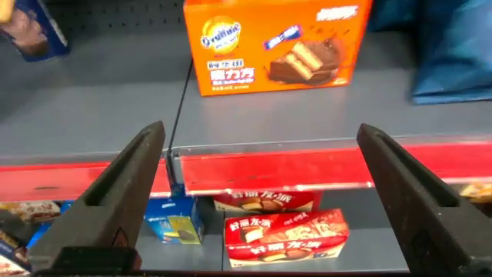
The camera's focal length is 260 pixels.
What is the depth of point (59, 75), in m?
0.370
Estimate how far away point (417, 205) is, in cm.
7.9
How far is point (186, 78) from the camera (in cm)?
35.1
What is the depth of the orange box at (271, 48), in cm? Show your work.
Real span ≈ 18.7 cm
Opposite edges: (191, 48), (358, 48)
Span in the image = 358 - 191 = 167 px
Depth = focal length * real span / span in the image = 260 * 18.7 / 167 = 29.1 cm
